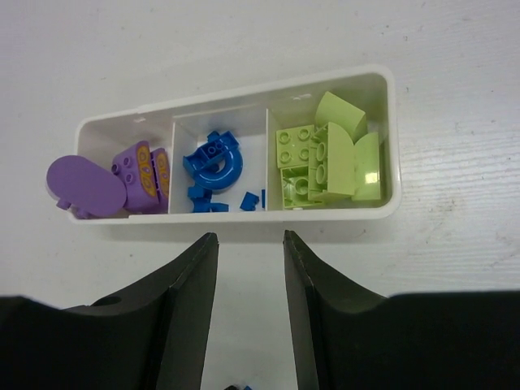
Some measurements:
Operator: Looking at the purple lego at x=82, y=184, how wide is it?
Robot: 39 mm
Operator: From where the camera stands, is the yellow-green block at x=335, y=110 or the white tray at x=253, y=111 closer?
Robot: the yellow-green block
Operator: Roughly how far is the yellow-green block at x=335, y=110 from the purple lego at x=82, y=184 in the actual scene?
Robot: 212 mm
